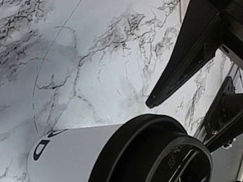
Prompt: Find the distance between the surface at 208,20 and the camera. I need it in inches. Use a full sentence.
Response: The surface at 208,20 is at a depth of 4.9 in.

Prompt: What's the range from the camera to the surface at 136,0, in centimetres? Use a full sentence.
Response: The camera is separated from the surface at 136,0 by 29.5 cm.

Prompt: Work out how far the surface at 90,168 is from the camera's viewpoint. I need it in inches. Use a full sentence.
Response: From where the picture was taken, the surface at 90,168 is about 4.6 in away.

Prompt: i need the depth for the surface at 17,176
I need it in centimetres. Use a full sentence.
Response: Measured from the camera, the surface at 17,176 is 16.5 cm away.

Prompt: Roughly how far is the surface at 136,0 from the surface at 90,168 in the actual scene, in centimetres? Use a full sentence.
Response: Taking depth into account, the surface at 136,0 and the surface at 90,168 are 24.5 cm apart.

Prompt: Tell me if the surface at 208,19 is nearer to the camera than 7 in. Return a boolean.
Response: True

